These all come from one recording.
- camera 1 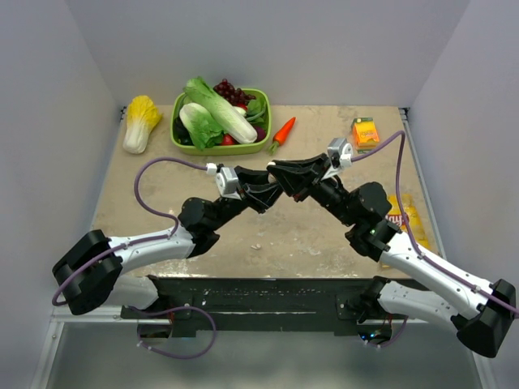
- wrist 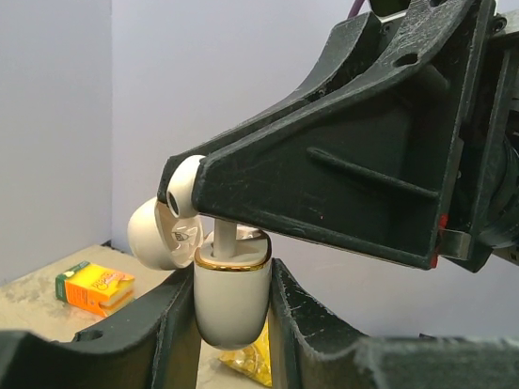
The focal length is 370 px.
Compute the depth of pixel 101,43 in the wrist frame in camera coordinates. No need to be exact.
around 0.76 m
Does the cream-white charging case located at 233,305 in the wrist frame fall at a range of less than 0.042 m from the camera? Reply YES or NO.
NO
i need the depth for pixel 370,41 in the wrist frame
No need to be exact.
around 0.16 m
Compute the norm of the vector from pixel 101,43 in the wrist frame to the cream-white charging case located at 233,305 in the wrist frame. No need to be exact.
around 0.81 m
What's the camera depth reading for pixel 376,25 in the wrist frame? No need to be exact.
around 0.16 m
